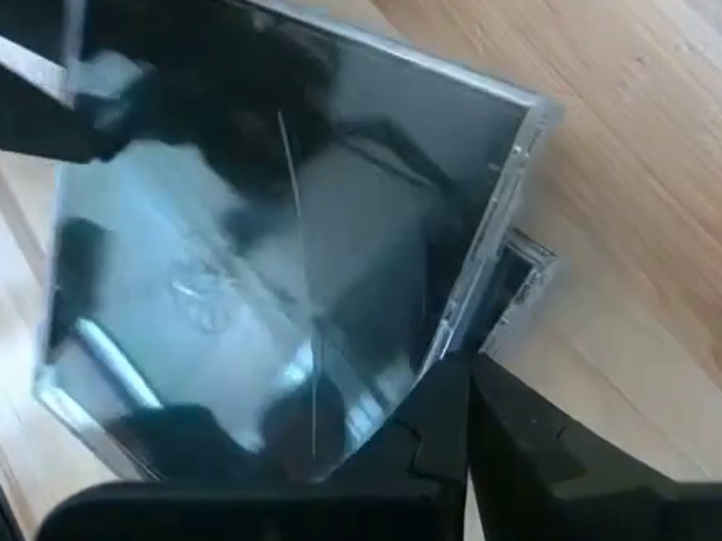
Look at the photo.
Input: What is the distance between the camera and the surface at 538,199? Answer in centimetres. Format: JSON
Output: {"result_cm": 11.5}
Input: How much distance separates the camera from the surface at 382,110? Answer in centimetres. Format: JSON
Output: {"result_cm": 12.4}
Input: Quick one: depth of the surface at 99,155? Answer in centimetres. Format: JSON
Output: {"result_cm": 15.5}
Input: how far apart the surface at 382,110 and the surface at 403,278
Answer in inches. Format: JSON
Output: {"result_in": 1.5}
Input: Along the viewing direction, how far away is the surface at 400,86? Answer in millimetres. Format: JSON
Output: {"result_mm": 121}
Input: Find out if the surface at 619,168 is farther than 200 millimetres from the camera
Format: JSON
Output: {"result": false}
